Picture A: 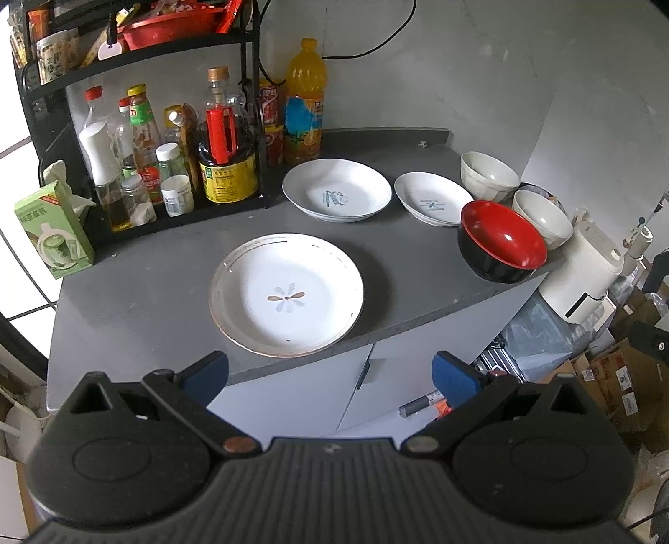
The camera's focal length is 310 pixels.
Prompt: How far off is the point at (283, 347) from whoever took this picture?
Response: 358 mm

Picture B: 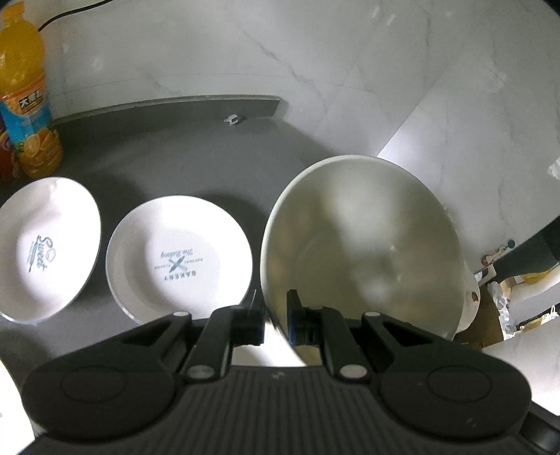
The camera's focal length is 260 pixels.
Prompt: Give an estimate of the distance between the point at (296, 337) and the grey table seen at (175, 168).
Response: 349 mm

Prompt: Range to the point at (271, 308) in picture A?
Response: 400 mm

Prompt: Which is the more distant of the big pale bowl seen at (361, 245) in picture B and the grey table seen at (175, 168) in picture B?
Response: The grey table

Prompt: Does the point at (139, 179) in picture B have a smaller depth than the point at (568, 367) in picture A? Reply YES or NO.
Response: YES

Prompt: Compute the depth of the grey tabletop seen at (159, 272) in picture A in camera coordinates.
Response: 425 mm

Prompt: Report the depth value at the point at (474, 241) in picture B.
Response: 671 mm

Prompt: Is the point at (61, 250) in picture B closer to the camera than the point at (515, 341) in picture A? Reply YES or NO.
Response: YES

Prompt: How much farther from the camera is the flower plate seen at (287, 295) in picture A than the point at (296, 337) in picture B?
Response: 315 mm

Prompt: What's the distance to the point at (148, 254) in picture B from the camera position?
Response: 286 mm

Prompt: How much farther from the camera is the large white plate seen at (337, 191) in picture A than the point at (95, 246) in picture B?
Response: 350 mm

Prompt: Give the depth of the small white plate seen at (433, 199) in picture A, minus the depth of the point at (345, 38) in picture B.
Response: 195 mm

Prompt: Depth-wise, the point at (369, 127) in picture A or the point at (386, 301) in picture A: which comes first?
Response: The point at (386, 301) in picture A

